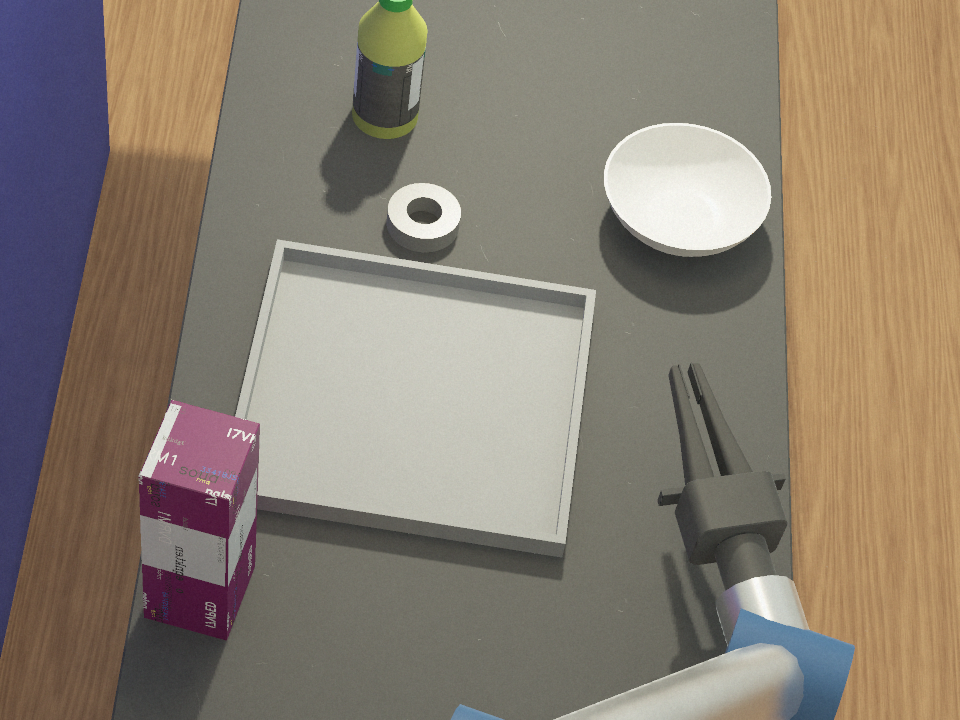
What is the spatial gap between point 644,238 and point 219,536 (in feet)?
1.780

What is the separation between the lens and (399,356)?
1974 millimetres

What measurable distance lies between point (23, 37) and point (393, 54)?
0.497m

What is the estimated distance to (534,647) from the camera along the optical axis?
1.816m

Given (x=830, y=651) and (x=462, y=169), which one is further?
(x=462, y=169)

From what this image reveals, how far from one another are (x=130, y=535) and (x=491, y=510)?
96.5cm

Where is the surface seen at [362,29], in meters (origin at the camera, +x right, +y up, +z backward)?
(-0.105, 0.295, -2.050)

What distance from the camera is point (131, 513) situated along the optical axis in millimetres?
2767

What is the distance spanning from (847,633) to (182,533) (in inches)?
50.30

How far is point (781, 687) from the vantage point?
5.382 ft

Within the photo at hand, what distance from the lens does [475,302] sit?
2.018 meters

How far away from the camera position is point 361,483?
1.890m

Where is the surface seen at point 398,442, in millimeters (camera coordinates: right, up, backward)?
(-68, -69, -1919)

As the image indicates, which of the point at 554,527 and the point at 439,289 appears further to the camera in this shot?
the point at 439,289

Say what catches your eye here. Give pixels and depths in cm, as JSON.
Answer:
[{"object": "bowl", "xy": [686, 189], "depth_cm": 212.1}]

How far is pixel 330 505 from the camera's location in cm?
185.3

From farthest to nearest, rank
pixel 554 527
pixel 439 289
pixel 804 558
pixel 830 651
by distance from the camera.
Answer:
pixel 804 558 → pixel 439 289 → pixel 554 527 → pixel 830 651

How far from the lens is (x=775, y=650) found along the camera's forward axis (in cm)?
167.3
